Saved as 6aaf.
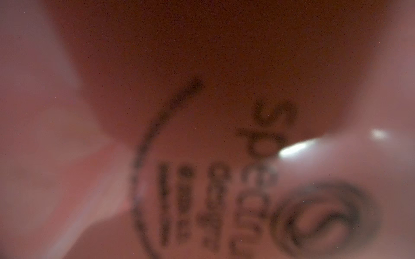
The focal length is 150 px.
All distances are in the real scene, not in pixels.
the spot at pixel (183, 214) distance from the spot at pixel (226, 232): 0.7 cm.
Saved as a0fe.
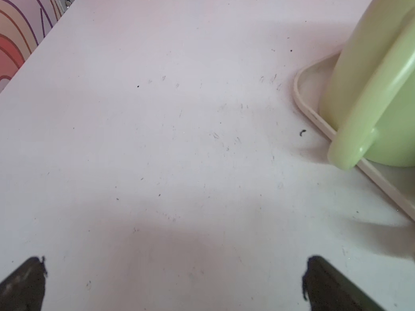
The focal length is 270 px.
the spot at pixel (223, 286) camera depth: 16.4 cm.
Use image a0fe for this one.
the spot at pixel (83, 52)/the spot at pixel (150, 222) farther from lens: The spot at pixel (83, 52).
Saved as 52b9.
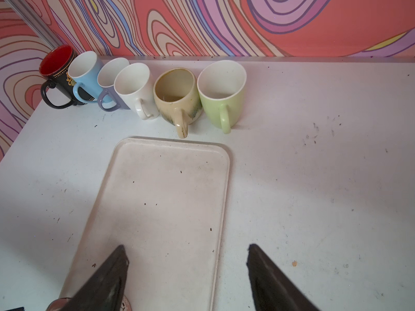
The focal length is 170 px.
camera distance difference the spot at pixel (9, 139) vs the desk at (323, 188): 19.3 cm.
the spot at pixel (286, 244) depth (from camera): 28.6 cm.
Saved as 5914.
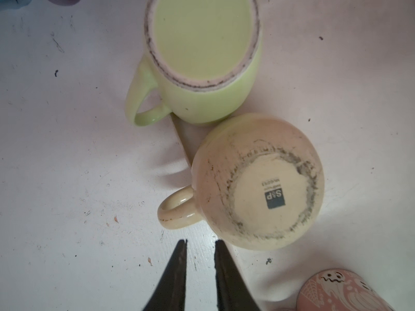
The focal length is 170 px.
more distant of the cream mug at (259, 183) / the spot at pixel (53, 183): The spot at pixel (53, 183).
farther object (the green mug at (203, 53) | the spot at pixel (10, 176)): The spot at pixel (10, 176).
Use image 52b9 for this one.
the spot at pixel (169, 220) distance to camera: 31.9 cm.
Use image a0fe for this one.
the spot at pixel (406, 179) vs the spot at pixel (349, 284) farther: The spot at pixel (406, 179).
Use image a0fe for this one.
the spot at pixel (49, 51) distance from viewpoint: 28.7 cm.
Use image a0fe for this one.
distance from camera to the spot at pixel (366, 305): 8.0 cm.
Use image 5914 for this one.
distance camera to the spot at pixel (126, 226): 20.9 cm.
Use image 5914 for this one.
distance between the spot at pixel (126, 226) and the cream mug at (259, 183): 17.8 cm.
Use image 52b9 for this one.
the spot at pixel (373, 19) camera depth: 36.4 cm.
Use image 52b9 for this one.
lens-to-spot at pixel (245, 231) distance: 30.0 cm.
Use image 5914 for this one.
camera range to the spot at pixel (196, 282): 21.7 cm.
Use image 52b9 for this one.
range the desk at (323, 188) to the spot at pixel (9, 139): 88.6 cm.
